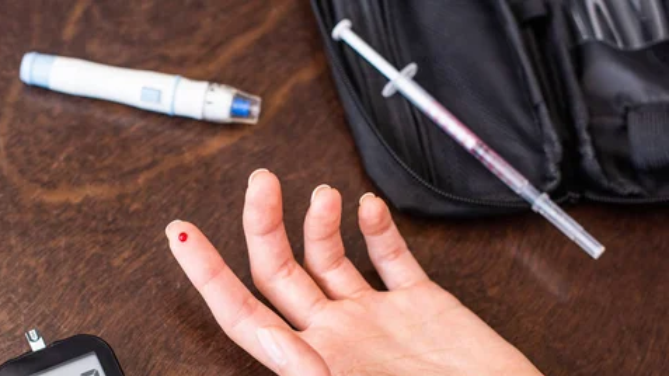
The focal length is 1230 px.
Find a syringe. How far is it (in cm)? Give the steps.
Position in the image: (469, 138)
Edges: (337, 25), (600, 256)
Size in pixels = sqrt((600 - 337)^2 + (256 - 25)^2) = 350 px
Physical size: about 15.4 cm
Distance = focal length * physical size / size in pixels = 1230 * 15.4 / 350 = 54.1 cm
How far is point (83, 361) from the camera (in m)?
0.476
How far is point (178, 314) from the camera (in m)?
0.507
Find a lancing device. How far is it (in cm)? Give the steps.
Position in the image: (140, 89)
Edges: (23, 66), (258, 111)
Size in pixels = sqrt((258 - 23)^2 + (111 - 66)^2) = 239 px
Physical size: about 10.7 cm
Distance = focal length * physical size / size in pixels = 1230 * 10.7 / 239 = 55.1 cm
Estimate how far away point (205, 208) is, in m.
0.535
